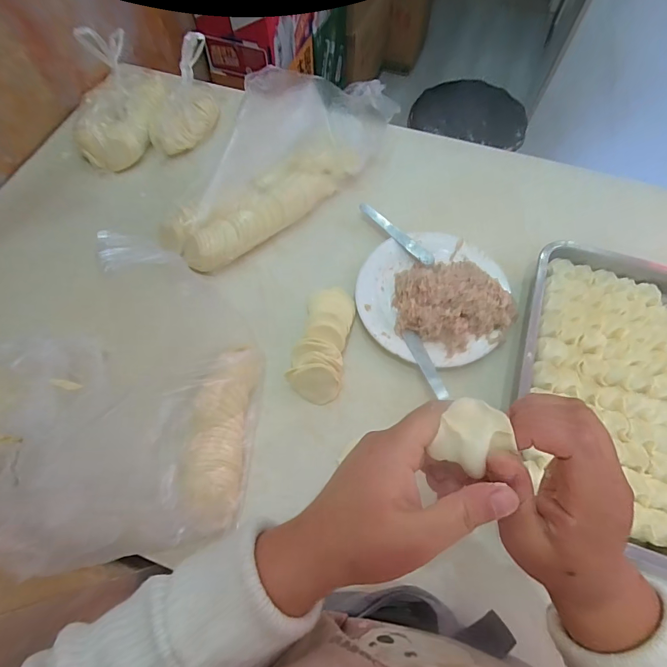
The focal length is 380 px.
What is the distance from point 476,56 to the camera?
2082 millimetres

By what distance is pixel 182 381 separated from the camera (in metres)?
0.495

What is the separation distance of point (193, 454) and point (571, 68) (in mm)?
1707

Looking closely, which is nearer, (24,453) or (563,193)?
(24,453)

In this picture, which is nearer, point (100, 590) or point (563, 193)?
point (100, 590)

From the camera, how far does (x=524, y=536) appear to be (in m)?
0.203

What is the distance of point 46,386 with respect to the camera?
0.466 m

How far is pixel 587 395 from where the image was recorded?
482 mm

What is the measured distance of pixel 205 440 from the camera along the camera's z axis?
43.7 centimetres

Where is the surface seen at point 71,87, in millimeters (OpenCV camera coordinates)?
(-527, -494, 757)

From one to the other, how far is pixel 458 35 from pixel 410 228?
2257mm

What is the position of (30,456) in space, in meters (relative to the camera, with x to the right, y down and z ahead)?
(-0.337, 0.137, 0.419)

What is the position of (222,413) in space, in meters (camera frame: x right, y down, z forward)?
(-0.136, 0.098, 0.462)

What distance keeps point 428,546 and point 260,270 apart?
497mm

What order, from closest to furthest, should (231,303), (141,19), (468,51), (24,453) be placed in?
(24,453) → (231,303) → (141,19) → (468,51)

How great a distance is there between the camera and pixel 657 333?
0.518 metres

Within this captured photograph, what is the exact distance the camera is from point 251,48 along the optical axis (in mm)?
988

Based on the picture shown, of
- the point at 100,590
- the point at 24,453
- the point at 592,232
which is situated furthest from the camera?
the point at 592,232

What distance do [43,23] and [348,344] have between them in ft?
2.629

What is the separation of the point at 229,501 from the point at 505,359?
0.413 meters

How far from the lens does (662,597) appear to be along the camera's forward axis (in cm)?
22.7

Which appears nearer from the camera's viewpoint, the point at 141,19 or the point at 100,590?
the point at 100,590

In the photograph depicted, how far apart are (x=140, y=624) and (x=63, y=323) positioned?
16.94 inches
